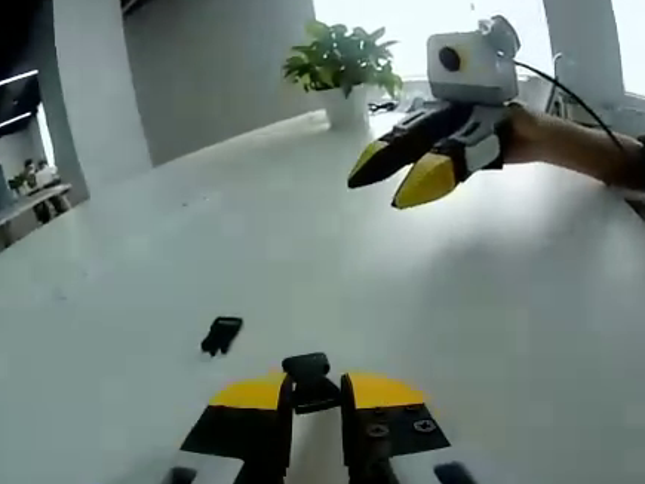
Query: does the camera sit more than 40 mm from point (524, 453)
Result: Yes.
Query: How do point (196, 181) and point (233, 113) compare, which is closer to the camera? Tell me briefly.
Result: Point (196, 181), it seems.
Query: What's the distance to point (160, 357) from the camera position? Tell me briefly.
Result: I'd say 173 mm.
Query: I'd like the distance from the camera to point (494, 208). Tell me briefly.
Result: Looks like 294 mm.
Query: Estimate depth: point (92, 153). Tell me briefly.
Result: The camera is 1976 mm from point (92, 153).
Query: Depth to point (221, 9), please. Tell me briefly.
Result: Estimated at 2175 mm.
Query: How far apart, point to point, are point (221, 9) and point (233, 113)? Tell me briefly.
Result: Approximately 1041 mm.
